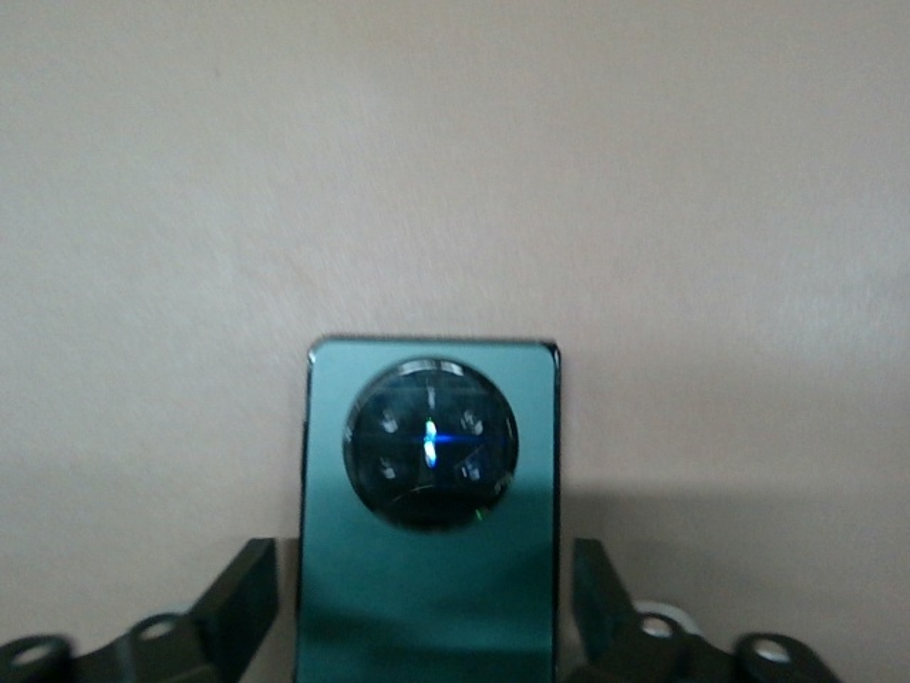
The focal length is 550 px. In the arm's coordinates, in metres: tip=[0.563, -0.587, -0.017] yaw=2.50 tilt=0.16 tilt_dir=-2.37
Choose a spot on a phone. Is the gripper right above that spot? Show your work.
Phone: at (428, 568)
Spot straight below the gripper: (424, 556)
Error right in the image ~ 0.002 m
Error up in the image ~ 0.006 m (measured parallel to the ground, though from here the point appears below the landing spot)
Image right, in the arm's axes = (cos(yaw), sin(yaw)) = (cos(2.50), sin(2.50)) = (-0.801, 0.598)
Image up, in the arm's axes = (-sin(yaw), cos(yaw)) = (-0.598, -0.801)
Move = error right * image right + error up * image up = 0.002 * (-0.801, 0.598) + 0.006 * (-0.598, -0.801) = (-0.005, -0.004) m
Target = tip + move = (0.563, -0.587) + (-0.005, -0.004) = (0.558, -0.591) m
Distance to move = sqrt((-0.005)**2 + (-0.004)**2) = 0.006 m
Lined up (within 0.02 m)? 0.006 < 0.02, so yes
